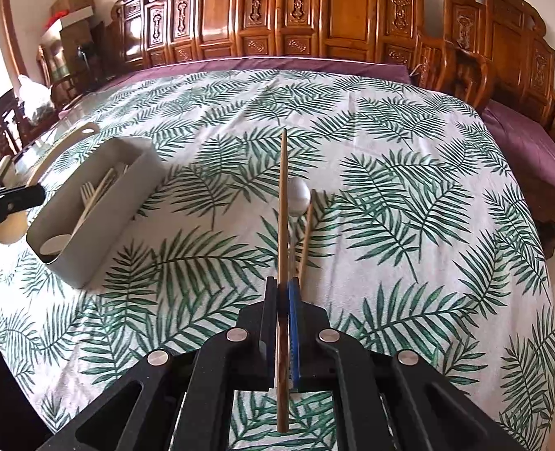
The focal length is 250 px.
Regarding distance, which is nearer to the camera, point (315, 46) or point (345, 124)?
point (345, 124)

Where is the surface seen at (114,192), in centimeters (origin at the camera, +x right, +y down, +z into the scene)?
(-18.2, -3.7, 23.8)

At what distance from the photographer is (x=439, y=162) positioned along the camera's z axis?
0.302 metres

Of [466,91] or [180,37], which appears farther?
[180,37]

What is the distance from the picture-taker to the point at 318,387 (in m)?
0.067

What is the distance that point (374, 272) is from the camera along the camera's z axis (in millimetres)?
212

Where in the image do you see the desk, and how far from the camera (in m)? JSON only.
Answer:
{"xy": [407, 201], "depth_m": 0.261}

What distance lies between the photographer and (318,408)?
14.6cm

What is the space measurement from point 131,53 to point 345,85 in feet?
5.565

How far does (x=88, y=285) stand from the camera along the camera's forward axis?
0.719ft

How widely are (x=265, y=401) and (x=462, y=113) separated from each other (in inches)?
24.30

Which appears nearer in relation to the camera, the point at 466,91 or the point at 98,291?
the point at 98,291

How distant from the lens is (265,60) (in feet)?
3.239

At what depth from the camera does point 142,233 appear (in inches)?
10.25

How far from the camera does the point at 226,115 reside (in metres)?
0.413

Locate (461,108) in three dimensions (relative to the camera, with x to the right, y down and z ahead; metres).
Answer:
(0.425, -0.270, 0.424)

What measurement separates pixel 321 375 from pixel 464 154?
411 millimetres

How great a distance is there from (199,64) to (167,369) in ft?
4.598
